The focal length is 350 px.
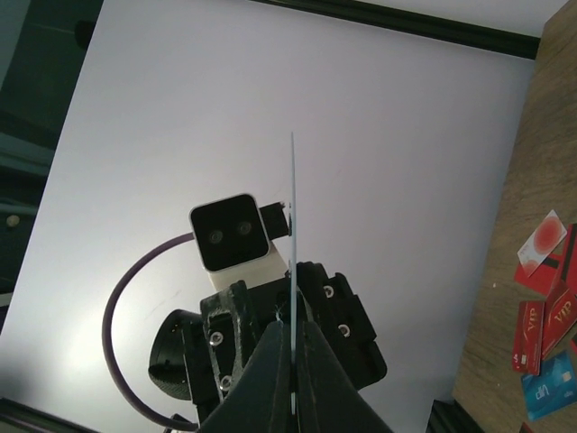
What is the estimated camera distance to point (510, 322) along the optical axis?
49.9 cm

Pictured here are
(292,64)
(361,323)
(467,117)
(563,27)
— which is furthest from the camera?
(292,64)

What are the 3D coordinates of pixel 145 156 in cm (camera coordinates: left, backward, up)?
(31.4, -77.9, 13.3)

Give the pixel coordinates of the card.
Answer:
[293, 225]

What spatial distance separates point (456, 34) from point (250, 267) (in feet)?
2.42

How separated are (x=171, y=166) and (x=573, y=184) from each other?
2.307 feet

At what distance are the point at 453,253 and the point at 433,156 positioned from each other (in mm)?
200

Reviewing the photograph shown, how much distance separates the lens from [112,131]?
0.79 m

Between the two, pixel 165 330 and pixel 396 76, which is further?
pixel 396 76

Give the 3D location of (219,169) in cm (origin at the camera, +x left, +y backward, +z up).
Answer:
(14.5, -75.9, 10.2)

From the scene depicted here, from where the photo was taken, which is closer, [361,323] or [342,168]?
[361,323]

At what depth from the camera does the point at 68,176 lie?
0.80 meters

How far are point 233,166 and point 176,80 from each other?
239 mm

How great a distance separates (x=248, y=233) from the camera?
0.22m

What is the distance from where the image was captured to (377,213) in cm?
71.8

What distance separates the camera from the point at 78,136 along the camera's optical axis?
2.632ft

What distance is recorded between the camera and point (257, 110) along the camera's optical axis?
2.491 feet

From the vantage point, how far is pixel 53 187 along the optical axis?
80.2 centimetres
